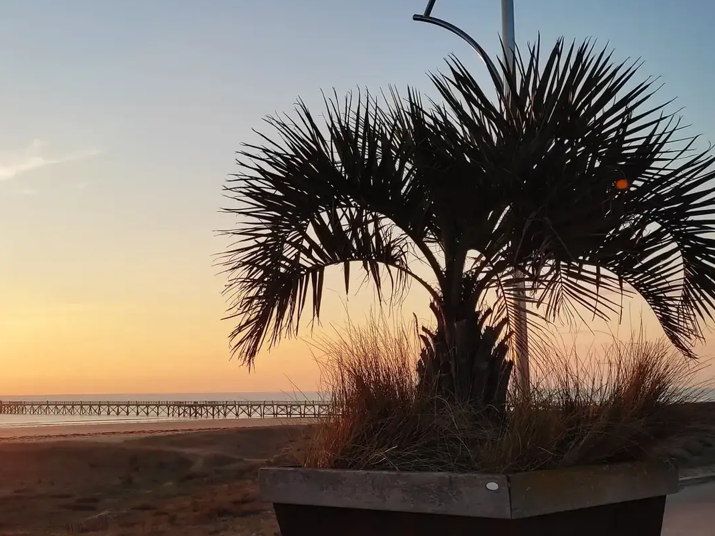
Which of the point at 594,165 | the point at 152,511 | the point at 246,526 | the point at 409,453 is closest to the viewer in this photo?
the point at 409,453

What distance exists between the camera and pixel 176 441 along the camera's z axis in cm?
2856

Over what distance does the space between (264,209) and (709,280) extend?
1.93 meters

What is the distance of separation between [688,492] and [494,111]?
7362mm

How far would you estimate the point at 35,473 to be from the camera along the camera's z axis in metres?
20.7

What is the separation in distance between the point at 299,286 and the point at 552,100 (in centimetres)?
131

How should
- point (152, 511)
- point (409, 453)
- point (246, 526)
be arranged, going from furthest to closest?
point (152, 511) > point (246, 526) > point (409, 453)

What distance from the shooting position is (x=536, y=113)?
3764 mm

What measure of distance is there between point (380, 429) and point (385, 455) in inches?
5.7

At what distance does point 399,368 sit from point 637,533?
3.04 feet

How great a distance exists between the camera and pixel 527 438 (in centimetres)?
298

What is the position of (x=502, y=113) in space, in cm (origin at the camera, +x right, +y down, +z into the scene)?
(55, -60, 383)

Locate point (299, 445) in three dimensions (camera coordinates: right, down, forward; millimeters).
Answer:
(-212, 638, 3502)

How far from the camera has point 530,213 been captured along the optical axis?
358 centimetres

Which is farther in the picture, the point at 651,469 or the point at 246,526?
the point at 246,526

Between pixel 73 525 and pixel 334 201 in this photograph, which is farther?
pixel 73 525

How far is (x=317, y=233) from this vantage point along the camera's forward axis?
410 centimetres

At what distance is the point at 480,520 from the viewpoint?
2703 mm

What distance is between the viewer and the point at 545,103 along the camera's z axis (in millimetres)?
3789

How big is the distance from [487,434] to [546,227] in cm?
90

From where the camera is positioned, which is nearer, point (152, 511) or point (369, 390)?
point (369, 390)

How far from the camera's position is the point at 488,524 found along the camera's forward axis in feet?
8.84

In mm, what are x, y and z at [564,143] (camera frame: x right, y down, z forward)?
(752, -460, 3689)
